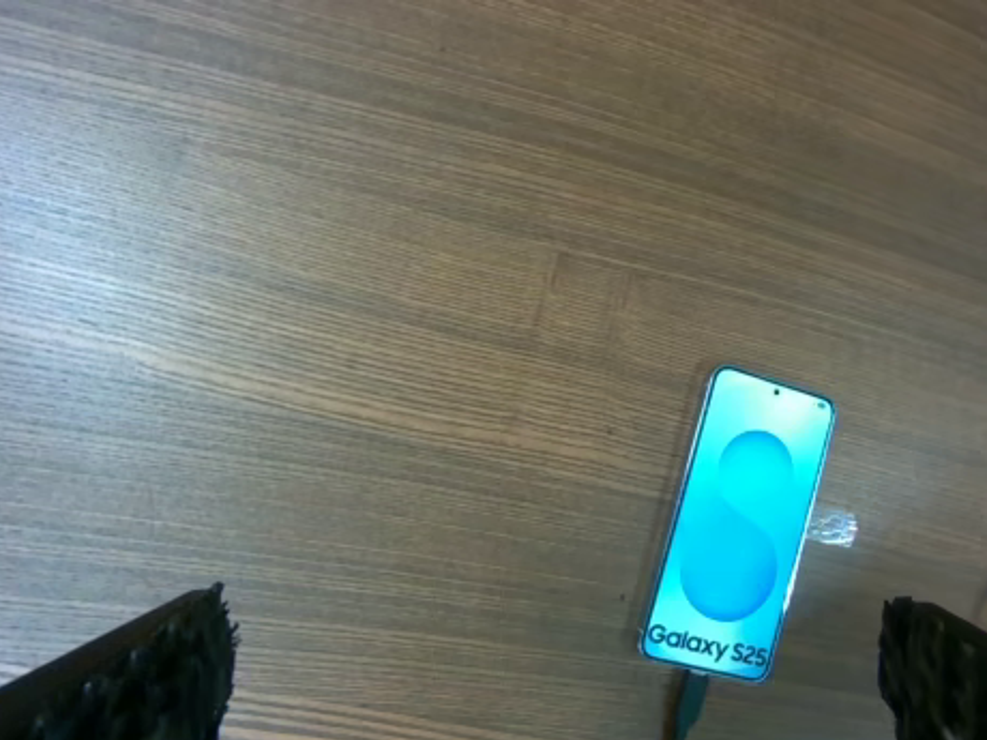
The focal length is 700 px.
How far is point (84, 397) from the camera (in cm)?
28.1
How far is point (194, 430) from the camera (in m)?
0.290
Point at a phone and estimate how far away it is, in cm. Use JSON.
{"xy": [767, 421], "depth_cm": 34.6}
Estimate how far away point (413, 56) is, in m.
0.315
